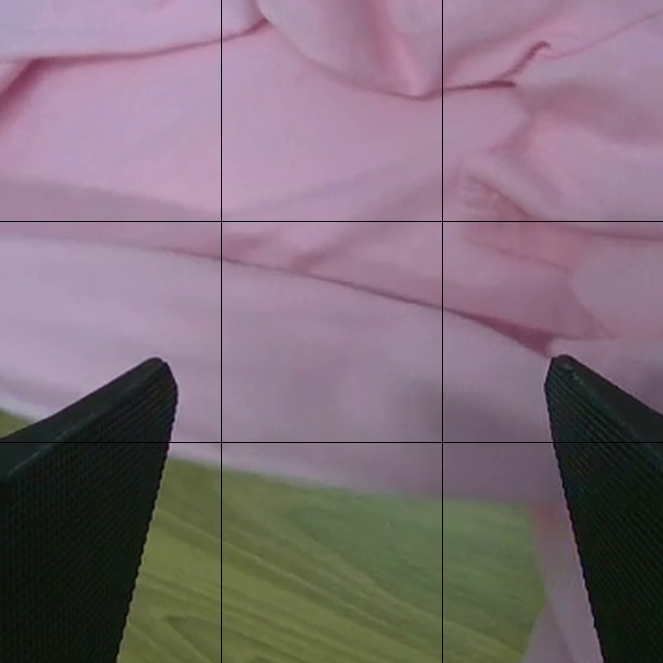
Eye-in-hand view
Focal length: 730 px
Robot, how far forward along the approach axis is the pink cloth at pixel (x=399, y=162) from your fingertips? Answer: Roughly 0.122 meters.
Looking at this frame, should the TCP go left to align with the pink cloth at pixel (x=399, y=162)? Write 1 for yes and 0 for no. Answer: 0
